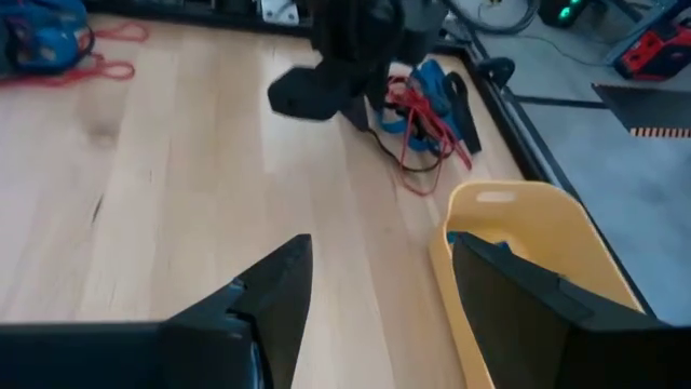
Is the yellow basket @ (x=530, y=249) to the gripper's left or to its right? Right.
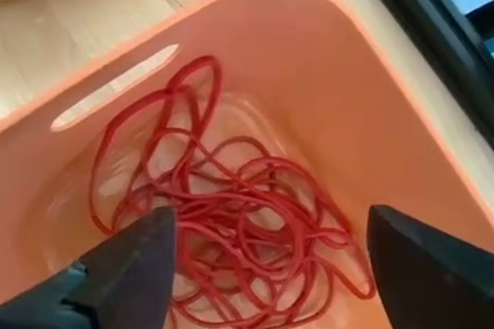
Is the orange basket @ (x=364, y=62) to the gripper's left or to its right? Right.
